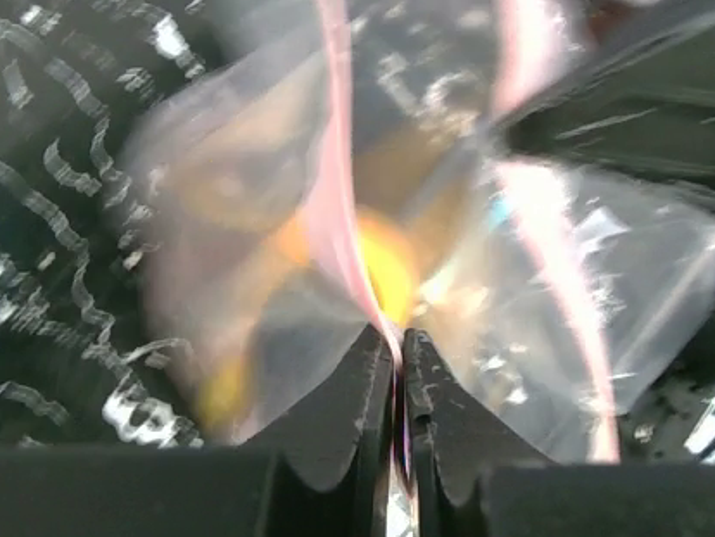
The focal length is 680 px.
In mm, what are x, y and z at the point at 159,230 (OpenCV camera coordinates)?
(-126, -25, 443)

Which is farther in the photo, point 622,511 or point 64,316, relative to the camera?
point 64,316

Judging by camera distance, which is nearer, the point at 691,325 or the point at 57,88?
the point at 57,88

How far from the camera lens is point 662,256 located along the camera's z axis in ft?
1.737

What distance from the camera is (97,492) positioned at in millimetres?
34

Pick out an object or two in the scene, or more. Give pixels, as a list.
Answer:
- zipper [339,90]

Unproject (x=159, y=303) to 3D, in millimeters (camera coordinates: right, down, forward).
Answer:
(-124, 22, 435)

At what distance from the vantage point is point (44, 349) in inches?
16.24

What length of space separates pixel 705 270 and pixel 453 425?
1.703 ft

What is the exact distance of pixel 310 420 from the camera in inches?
3.50

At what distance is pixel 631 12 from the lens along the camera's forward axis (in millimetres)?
585

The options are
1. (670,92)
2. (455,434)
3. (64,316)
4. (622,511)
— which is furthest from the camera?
(64,316)

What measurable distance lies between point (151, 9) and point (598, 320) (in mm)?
394

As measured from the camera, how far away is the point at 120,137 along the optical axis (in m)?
0.446

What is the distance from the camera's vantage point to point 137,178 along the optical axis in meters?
0.445

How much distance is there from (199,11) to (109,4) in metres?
0.058

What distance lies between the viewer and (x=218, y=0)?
48.1cm

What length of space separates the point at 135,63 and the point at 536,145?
13.72 inches
